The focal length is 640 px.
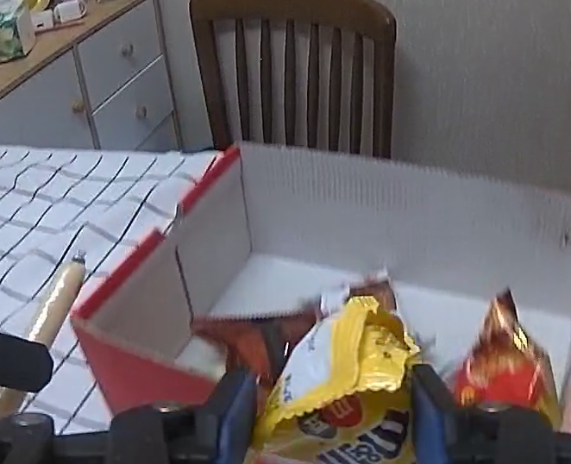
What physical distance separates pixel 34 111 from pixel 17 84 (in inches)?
2.37

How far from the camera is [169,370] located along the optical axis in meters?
0.313

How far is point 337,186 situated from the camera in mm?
467

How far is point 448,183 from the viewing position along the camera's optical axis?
42.7 centimetres

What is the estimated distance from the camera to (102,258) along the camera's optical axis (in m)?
0.557

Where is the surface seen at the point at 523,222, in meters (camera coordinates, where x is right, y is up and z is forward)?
(0.161, 0.007, 0.416)

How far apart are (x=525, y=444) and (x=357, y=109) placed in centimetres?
113.4

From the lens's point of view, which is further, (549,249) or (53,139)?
(53,139)

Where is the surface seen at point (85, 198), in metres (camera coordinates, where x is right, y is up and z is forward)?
(-0.205, 0.034, 0.637)

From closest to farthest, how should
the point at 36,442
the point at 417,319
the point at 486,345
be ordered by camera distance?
the point at 36,442 < the point at 486,345 < the point at 417,319

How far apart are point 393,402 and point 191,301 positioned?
34.9 cm

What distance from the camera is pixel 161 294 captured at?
0.421 meters

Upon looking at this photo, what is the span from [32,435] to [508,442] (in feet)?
0.225

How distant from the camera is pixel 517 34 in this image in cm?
107.9

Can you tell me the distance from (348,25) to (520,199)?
0.757 meters

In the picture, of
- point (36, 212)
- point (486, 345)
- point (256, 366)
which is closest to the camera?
point (486, 345)

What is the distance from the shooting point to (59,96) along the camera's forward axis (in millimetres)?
997

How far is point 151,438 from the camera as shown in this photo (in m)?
0.087

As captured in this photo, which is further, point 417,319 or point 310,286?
point 310,286

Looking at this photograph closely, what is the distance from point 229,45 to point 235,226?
0.846 m

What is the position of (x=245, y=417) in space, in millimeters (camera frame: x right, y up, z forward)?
(-8, -35, 117)

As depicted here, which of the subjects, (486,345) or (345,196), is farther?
(345,196)

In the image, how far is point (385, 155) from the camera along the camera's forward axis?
116.8 cm
